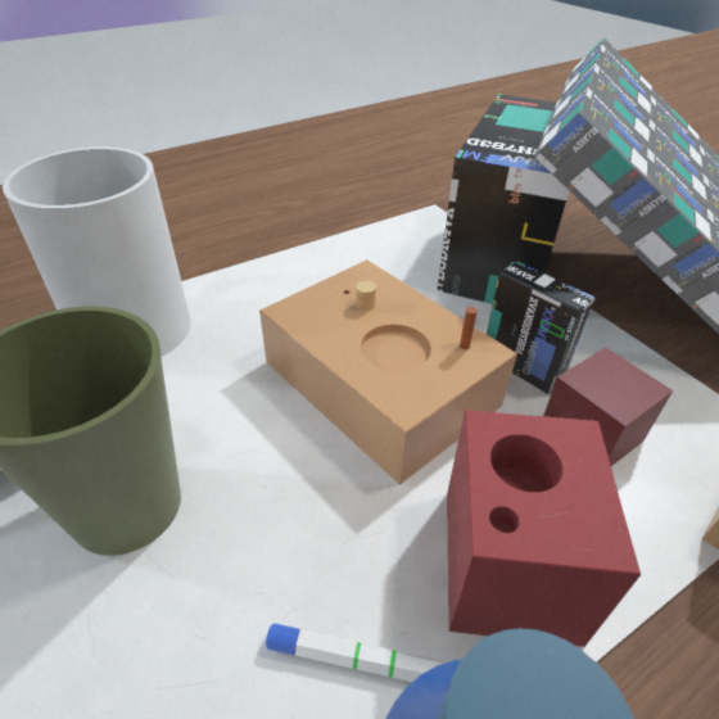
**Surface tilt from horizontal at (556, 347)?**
Around 90°

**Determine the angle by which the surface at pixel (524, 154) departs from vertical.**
Around 90°

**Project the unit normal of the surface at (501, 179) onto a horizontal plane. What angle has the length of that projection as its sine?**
Around 90°

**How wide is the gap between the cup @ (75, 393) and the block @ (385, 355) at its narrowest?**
Around 8 cm

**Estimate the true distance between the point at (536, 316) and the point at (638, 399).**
Around 7 cm

